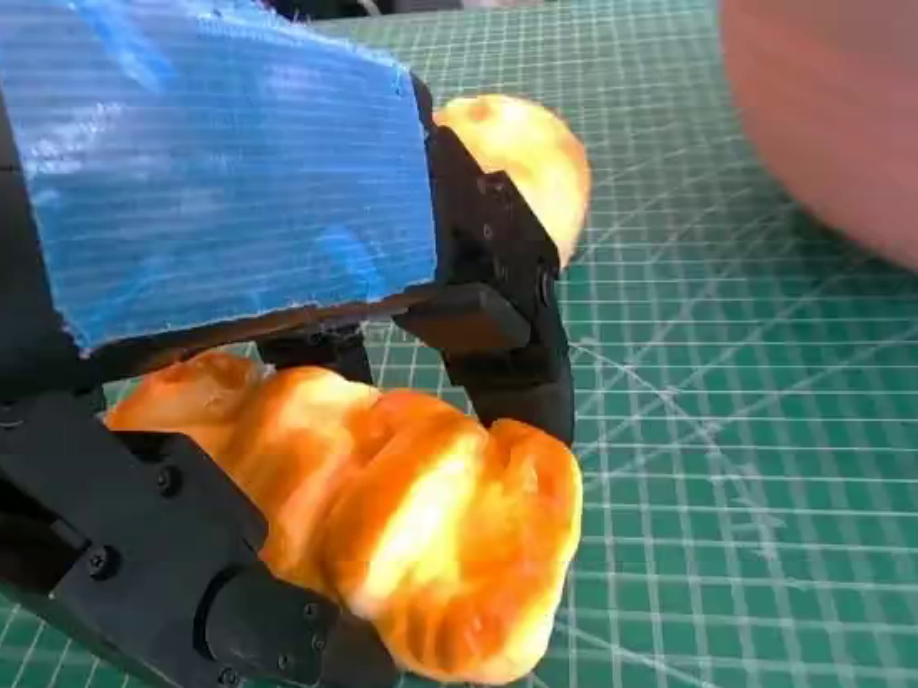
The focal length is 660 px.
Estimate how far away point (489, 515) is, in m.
0.13
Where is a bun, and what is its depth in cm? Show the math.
Pixel: (529, 157)
Edge pixels: (477, 96), (584, 218)
Apparent size = √((584 - 477)² + (218 - 96)²) = 162 px
Real size ≈ 5.4 cm
Distance = focal length × real size / apparent size = 660 × 5.4 / 162 = 22.0 cm
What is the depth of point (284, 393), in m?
0.13
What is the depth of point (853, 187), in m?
0.17
